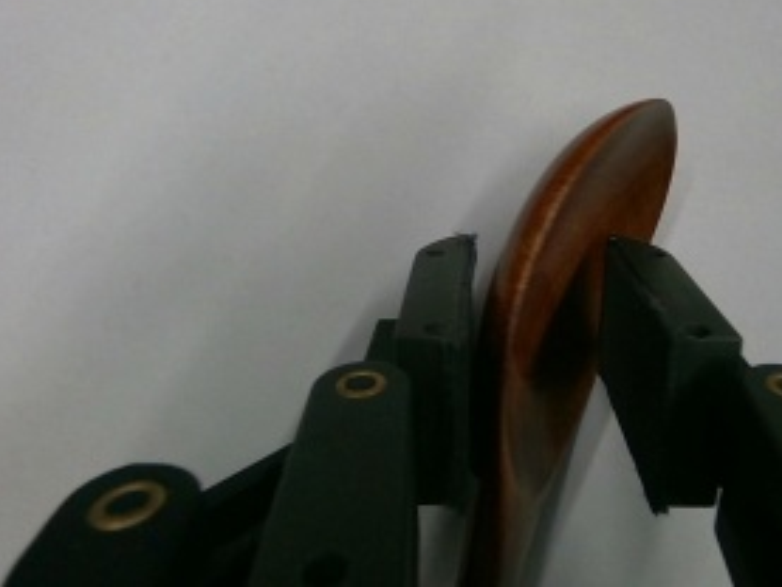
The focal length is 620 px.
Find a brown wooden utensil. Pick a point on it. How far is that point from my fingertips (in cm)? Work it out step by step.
Where the fingertips would meet: at (537, 289), depth: about 11.4 cm
Brown wooden utensil: at (597, 198), depth: about 9.7 cm
Ahead = object depth - fingertip depth = 9.7 - 11.4 = -1.7 cm
Right of the fingertips: about 0.8 cm
Down from the fingertips: about -1.5 cm
Straight-line distance = sqrt(ahead^2 + right^2 + down^2) = sqrt((-1.7)^2 + 0.8^2 + (-1.5)^2) = 2.4 cm
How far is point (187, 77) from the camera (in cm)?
13.2
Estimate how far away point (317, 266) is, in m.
0.118
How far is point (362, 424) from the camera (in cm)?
6.1
